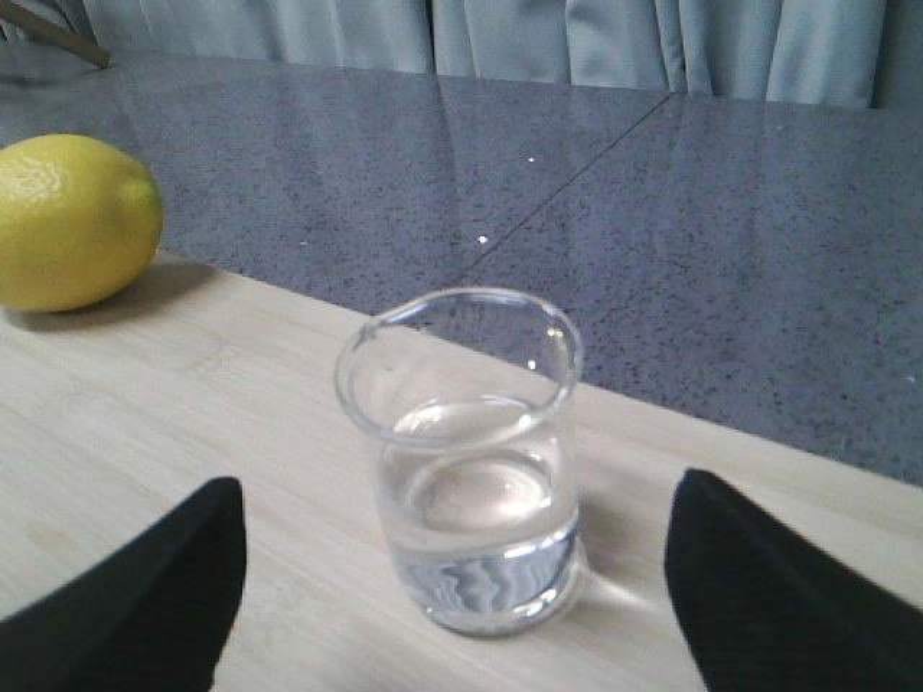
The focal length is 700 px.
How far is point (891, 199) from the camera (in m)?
0.329
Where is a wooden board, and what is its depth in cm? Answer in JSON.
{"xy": [165, 388], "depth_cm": 23.6}
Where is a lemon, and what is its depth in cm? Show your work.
Pixel: (81, 208)
Endpoints: (81, 136), (81, 306)
Size in pixels = 306 - 136 = 170 px
Physical size ≈ 6.3 cm
Distance from the camera = focal length · physical size / size in pixels = 700 · 6.3 / 170 = 25.9 cm
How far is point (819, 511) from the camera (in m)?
0.167
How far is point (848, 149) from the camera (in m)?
0.380
